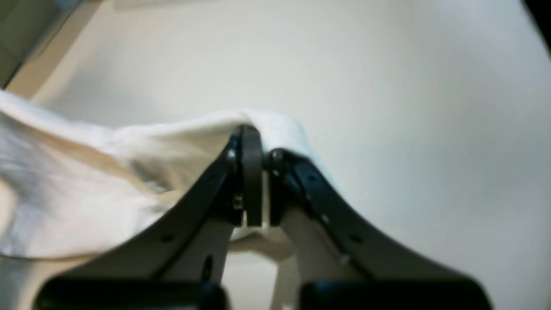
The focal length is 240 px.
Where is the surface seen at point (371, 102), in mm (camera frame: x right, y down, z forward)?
(140, -76, 339)

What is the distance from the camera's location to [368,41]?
1.261 ft

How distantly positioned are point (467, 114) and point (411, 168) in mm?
110

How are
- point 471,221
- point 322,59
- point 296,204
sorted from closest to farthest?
point 296,204, point 471,221, point 322,59

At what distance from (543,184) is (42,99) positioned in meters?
0.795

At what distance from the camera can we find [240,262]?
0.275m

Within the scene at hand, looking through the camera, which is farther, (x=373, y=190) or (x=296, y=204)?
(x=373, y=190)

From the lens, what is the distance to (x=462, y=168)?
0.284 meters

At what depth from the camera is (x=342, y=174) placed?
307 mm

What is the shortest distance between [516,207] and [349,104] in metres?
0.225

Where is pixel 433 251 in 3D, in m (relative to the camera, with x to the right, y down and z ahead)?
(0.173, 0.105, 0.255)

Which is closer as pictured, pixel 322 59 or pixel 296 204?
pixel 296 204

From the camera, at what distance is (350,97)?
1.145 feet

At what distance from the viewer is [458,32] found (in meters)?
0.362

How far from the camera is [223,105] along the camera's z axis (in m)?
0.384

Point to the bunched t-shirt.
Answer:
[129,172]

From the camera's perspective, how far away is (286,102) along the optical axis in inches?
14.43

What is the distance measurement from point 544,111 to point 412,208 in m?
0.216
